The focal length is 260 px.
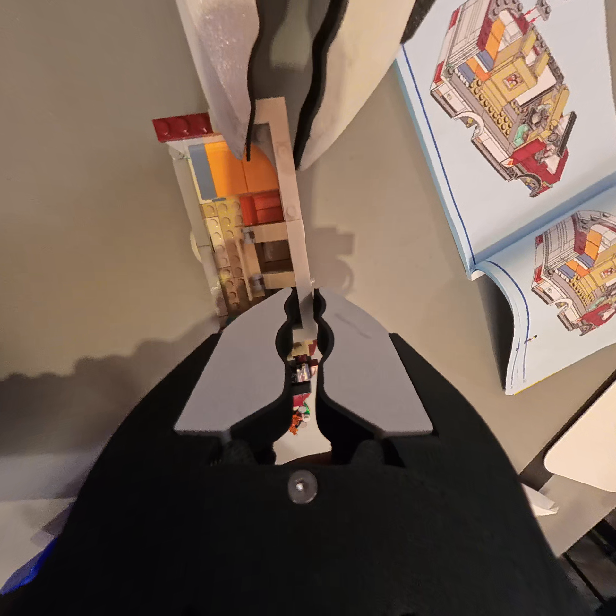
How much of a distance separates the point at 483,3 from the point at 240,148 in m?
0.180

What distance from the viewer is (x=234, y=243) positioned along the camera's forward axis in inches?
5.61

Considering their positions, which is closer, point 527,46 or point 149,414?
point 149,414

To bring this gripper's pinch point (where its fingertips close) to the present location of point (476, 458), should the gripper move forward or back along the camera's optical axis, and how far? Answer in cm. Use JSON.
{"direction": "back", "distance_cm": 8.7}

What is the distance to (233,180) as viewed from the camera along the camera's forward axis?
127 millimetres

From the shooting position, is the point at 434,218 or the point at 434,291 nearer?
the point at 434,218

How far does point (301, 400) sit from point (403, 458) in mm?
175

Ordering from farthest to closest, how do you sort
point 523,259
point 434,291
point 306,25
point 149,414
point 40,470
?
1. point 40,470
2. point 434,291
3. point 523,259
4. point 306,25
5. point 149,414

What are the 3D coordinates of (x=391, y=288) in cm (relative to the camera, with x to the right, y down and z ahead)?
(6.8, -1.6, 21.2)

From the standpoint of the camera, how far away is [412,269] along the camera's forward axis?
208 millimetres

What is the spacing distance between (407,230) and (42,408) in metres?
0.331

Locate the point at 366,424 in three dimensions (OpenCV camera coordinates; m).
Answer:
(0.015, 0.029, 0.065)

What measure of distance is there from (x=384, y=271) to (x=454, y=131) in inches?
4.03

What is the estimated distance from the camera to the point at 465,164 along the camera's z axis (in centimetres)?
18.1

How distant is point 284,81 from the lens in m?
0.158

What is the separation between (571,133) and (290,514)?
0.920ft

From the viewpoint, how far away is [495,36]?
0.158m

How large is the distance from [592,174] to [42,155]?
37.5 centimetres

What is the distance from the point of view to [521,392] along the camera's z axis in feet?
0.868

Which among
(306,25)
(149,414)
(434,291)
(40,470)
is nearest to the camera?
(149,414)

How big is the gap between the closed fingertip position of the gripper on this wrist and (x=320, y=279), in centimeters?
6.1

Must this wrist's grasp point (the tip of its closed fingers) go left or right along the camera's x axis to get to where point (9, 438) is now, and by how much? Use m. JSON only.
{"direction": "left", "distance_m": 0.256}

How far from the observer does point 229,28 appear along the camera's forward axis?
0.253 feet

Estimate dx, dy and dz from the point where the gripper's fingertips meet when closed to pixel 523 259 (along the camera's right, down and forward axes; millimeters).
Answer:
(150, -25, 34)

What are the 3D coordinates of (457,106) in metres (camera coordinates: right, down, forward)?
(0.098, -0.132, 0.169)

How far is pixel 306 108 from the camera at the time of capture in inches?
4.10

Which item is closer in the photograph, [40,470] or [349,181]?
[349,181]
